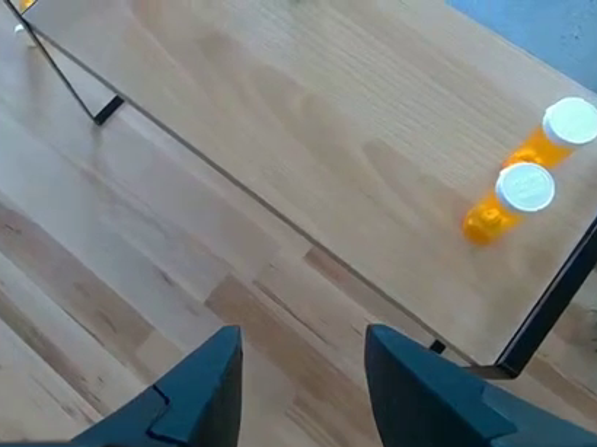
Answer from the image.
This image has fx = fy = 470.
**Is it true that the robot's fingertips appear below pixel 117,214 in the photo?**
Yep.

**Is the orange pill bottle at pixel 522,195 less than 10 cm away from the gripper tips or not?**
Nope.

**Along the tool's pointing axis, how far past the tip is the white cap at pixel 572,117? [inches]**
6.3 in in the pointing direction.

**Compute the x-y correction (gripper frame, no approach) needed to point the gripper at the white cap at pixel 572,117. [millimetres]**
In gripper coordinates, pointing the fingers straight at the white cap at pixel 572,117 calls for a shift of 149 mm right and 41 mm up.

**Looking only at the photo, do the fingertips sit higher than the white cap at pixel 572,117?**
Nope.

